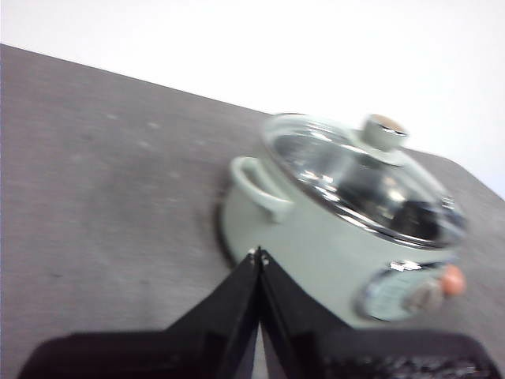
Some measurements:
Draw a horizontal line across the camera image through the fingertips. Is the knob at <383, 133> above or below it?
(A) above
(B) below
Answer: A
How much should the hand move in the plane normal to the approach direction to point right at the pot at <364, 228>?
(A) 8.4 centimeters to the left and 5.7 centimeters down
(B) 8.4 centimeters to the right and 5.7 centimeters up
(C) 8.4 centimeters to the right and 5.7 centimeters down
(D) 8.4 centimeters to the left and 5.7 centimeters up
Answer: C
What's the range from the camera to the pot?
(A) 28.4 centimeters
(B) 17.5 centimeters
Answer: A
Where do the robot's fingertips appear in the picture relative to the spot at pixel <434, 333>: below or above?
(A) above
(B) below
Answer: A
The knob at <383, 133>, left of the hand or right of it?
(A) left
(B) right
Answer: B
